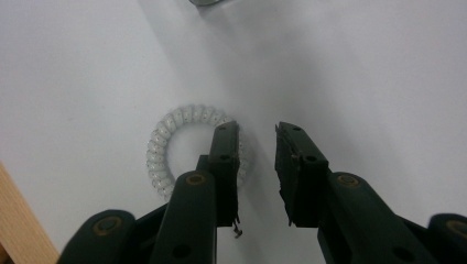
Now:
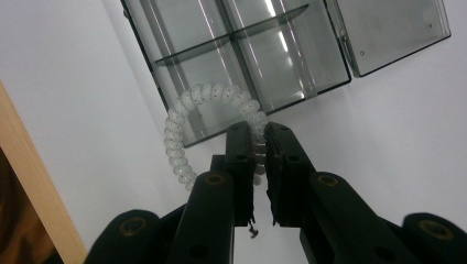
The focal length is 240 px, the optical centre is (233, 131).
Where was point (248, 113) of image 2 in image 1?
moved
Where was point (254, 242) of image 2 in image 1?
hidden
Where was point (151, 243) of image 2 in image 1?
on the gripper
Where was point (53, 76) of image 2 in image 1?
out of view
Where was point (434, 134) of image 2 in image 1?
out of view
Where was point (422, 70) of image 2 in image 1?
out of view
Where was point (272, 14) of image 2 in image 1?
out of view
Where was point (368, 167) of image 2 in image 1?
[455, 54]
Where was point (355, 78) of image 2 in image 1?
out of view
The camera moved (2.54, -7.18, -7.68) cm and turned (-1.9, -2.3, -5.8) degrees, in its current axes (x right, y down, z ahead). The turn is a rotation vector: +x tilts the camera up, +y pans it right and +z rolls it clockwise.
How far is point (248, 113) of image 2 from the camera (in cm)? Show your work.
Match in image 1: it moved, so can't triangulate
Estimated depth ≈ 10.2 cm
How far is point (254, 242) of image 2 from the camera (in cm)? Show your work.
Match in image 1: hidden, so can't triangulate
Estimated depth ≈ 21.7 cm
